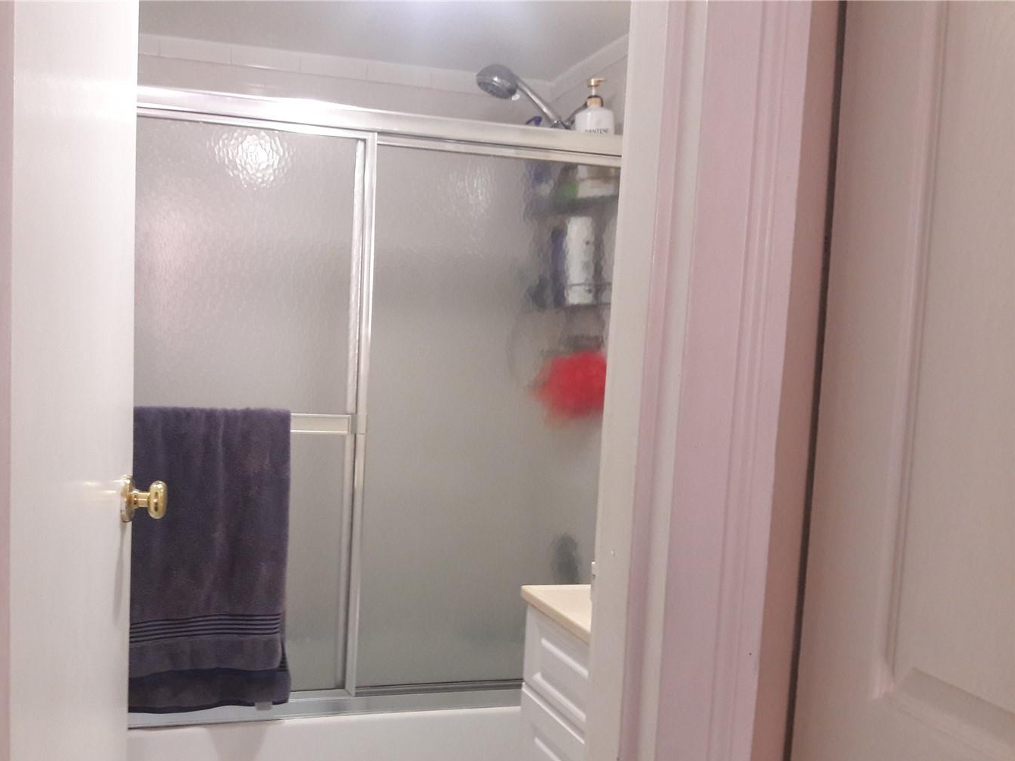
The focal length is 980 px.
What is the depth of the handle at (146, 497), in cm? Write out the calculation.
Opposite edges: (120, 500), (167, 500)
Physical size ≈ 6.9 cm
Size in pixels = 167 - 120 = 47 px
Distance = focal length * physical size / size in pixels = 980 * 6.9 / 47 = 143.9 cm
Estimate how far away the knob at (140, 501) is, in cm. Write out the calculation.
Opposite edges: (120, 499), (167, 499)
Physical size ≈ 7.0 cm
Size in pixels = 167 - 120 = 47 px
Distance = focal length * physical size / size in pixels = 980 * 7.0 / 47 = 146.0 cm
